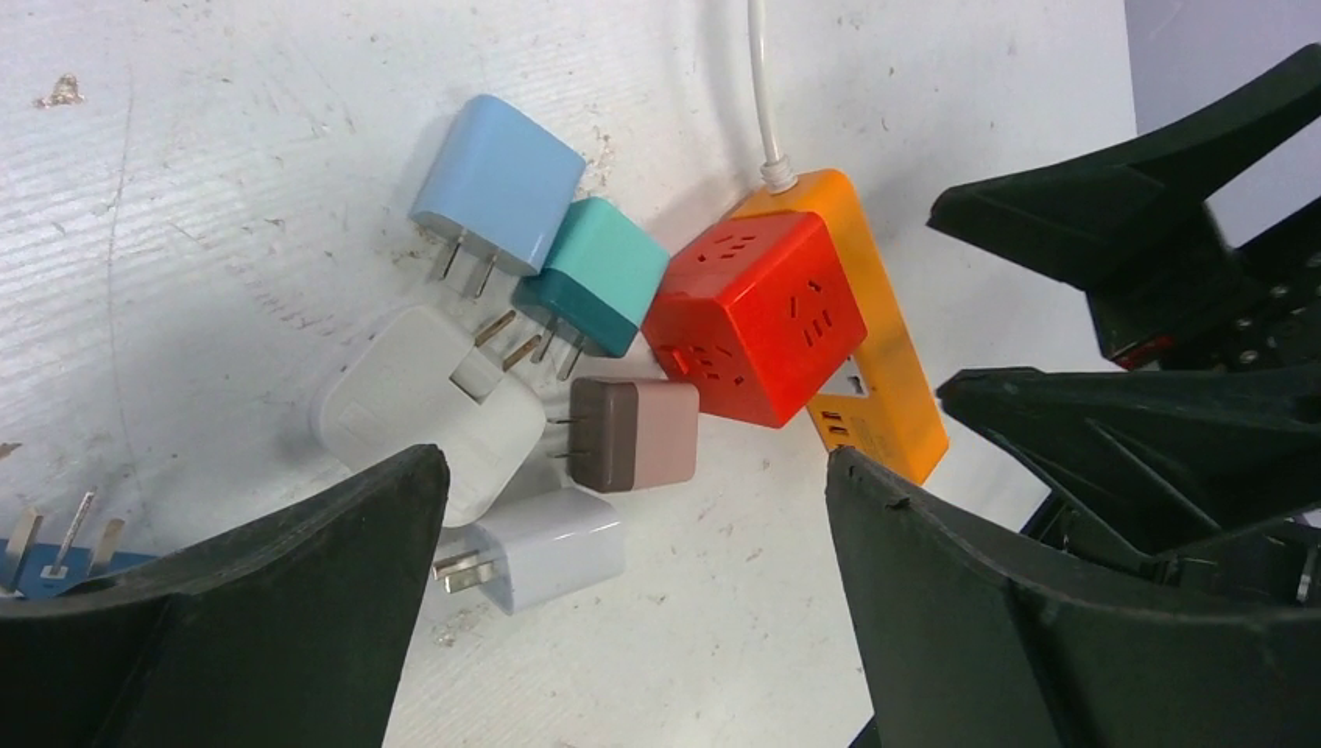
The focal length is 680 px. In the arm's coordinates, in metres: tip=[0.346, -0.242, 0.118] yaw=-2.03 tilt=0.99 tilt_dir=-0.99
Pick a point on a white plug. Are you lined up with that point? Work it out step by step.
White plug: at (419, 390)
Where the gripper would land if it went straight down: (475, 414)
Offset right in the image ≈ -0.018 m
Offset up in the image ≈ 0.009 m
Image right, in the arm's axes = (cos(yaw), sin(yaw)) = (cos(-2.03), sin(-2.03)) = (-0.443, -0.896)
Image up, in the arm's axes = (-sin(yaw), cos(yaw)) = (0.896, -0.443)
Move = offset right · image right + offset up · image up = -0.018 · (-0.443, -0.896) + 0.009 · (0.896, -0.443) = (0.016, 0.012) m
Target = tip + move = (0.346, -0.242) + (0.016, 0.012) = (0.362, -0.230) m
Length of the move = √(0.016² + 0.012²) = 0.02000 m
Lined up (within 0.02 m)? 0.02000 ≥ 0.02, so no
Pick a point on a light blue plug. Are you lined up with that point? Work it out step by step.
Light blue plug: at (507, 172)
Where the gripper would land if it went straight down: (475, 414)
Offset right in the image ≈ 0.007 m
Offset up in the image ≈ 0.077 m
Image right, in the arm's axes = (cos(yaw), sin(yaw)) = (cos(-2.03), sin(-2.03)) = (-0.443, -0.896)
Image up, in the arm's axes = (-sin(yaw), cos(yaw)) = (0.896, -0.443)
Move = offset right · image right + offset up · image up = 0.007 · (-0.443, -0.896) + 0.077 · (0.896, -0.443) = (0.066, -0.040) m
Target = tip + move = (0.346, -0.242) + (0.066, -0.040) = (0.412, -0.282) m
Length of the move = √(0.066² + (-0.040)²) = 0.077 m
Lined up (within 0.02 m)? 0.077 ≥ 0.02, so no
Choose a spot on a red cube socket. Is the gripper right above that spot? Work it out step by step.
Red cube socket: at (754, 328)
Where the gripper would land if it went straight down: (475, 414)
Offset right in the image ≈ 0.084 m
Offset up in the image ≈ 0.028 m
Image right, in the arm's axes = (cos(yaw), sin(yaw)) = (cos(-2.03), sin(-2.03)) = (-0.443, -0.896)
Image up, in the arm's axes = (-sin(yaw), cos(yaw)) = (0.896, -0.443)
Move = offset right · image right + offset up · image up = 0.084 · (-0.443, -0.896) + 0.028 · (0.896, -0.443) = (-0.012, -0.088) m
Target = tip + move = (0.346, -0.242) + (-0.012, -0.088) = (0.334, -0.330) m
Length of the move = √((-0.012)² + (-0.088)²) = 0.089 m
Lined up (within 0.02 m)? 0.089 ≥ 0.02, so no
